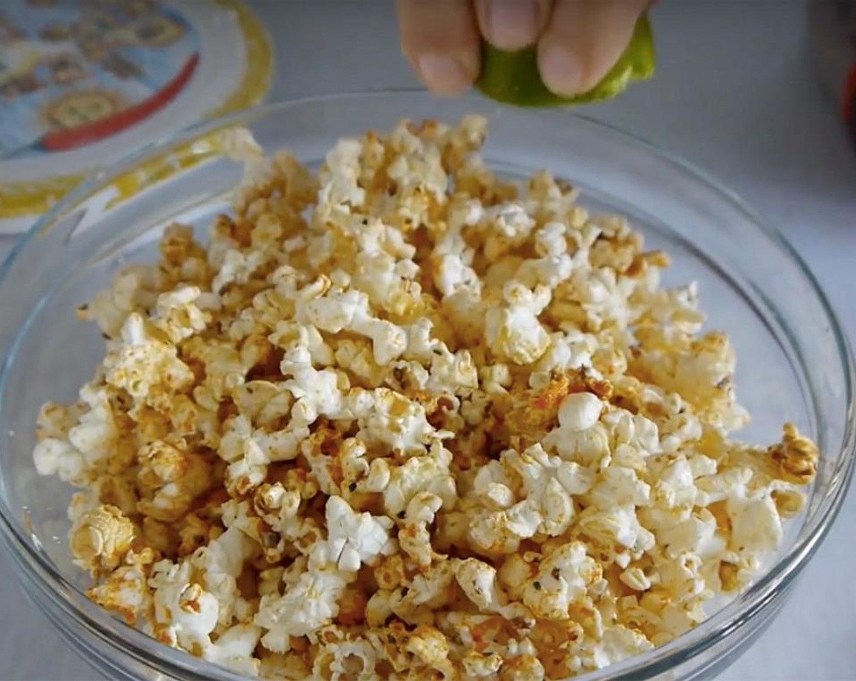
Prompt: please estimate depth for the squeezed lime wedge
Roughly is fine.
Response: Its depth is about 402 mm.

Prompt: What's the depth of the popped corn kernel at (102,539) in this frame? Roughly is fine.
Response: 377 mm or so.

Prompt: Next, the distance between the popped corn kernel at (102,539) and the popcorn at (518,324). Roughly is fine.
Response: Just about 110 mm.

Prompt: what is distance of the popcorn at (518,324) to the camera
Roughly is fine.
Response: 398 mm from the camera.

Prompt: distance from the squeezed lime wedge at (532,89) to the spot at pixel (262,329)? Roughly is fine.
Response: About 89 mm apart.

Prompt: I'd like the distance from the camera to the spot at pixel (318,577). Roughly is fine.
Response: It's roughly 370 mm from the lens.

Prompt: What distance separates the spot at pixel (85,543) from the camera? Roughly is fine.
Response: The depth is 379 mm.

